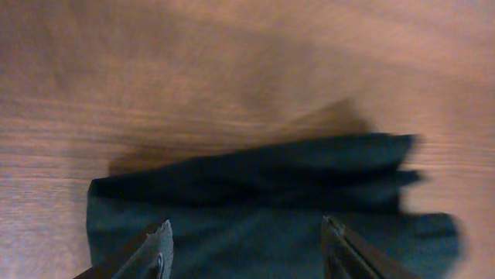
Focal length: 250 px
What distance along the pointing axis separates the jaws from the black garment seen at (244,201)?
A. 7.9 inches
B. 5.5 inches
C. 3.8 inches
D. 2.7 inches
Answer: D
